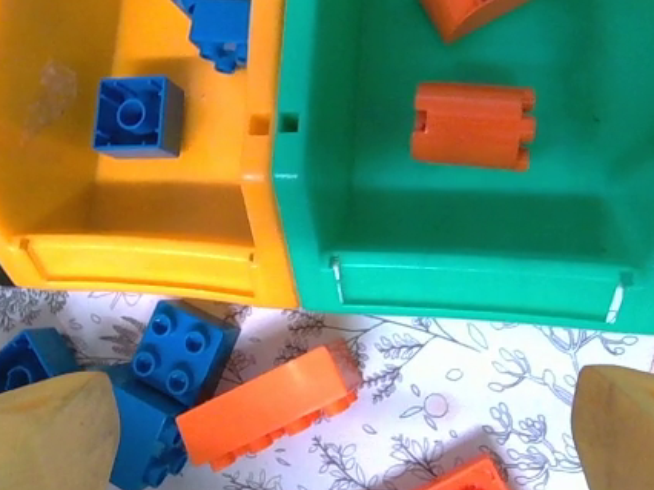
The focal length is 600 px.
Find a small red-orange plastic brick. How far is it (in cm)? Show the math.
Pixel: (283, 400)
Edge pixels: (256, 378), (283, 435)
Size in the image = √((283 - 256)² + (435 - 378)²) = 63 px
True size ≈ 2.4 cm
Distance from the camera = focal length · true size / size in the image = 600 · 2.4 / 63 = 22.9 cm
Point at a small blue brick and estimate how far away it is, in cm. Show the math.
Pixel: (184, 349)
Edge pixels: (165, 391), (201, 313)
Size in the image = √((201 - 165)² + (391 - 313)²) = 86 px
True size ≈ 3.2 cm
Distance from the camera = focal length · true size / size in the image = 600 · 3.2 / 86 = 22.3 cm
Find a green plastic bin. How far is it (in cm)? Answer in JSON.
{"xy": [581, 241], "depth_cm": 22.8}
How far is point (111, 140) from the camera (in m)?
0.256
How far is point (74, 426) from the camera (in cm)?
8.0
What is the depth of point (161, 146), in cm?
24.8
